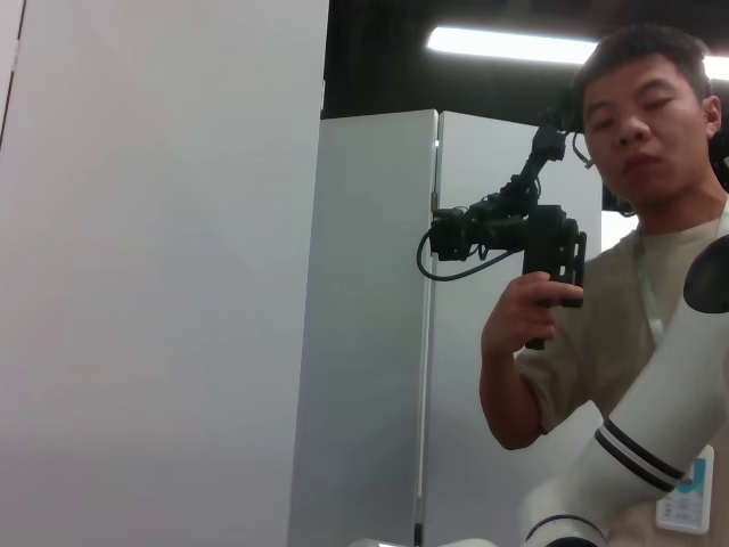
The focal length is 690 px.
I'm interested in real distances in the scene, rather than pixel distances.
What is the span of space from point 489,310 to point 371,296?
23.9 centimetres

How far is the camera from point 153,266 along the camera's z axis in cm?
85.5

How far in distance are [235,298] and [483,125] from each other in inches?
32.28

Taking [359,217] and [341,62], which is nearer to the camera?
[359,217]

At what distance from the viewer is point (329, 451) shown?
1399 millimetres

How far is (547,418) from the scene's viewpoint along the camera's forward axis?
3.255 ft

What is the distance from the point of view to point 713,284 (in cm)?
54.1

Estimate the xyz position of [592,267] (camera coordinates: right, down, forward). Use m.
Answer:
(0.340, -0.014, 1.008)

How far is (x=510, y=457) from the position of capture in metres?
1.350

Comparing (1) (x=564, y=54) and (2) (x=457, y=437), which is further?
(1) (x=564, y=54)

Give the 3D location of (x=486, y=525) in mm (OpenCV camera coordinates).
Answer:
(246, 473, 1326)

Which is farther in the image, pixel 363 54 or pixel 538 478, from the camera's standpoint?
pixel 363 54

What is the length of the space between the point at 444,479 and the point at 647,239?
63.4cm

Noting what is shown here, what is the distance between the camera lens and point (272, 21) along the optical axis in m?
0.929

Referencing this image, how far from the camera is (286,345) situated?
0.870 meters

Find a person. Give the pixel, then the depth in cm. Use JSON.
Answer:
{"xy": [638, 285], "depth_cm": 92.9}

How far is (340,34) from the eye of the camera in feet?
14.475

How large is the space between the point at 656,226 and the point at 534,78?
3856 millimetres
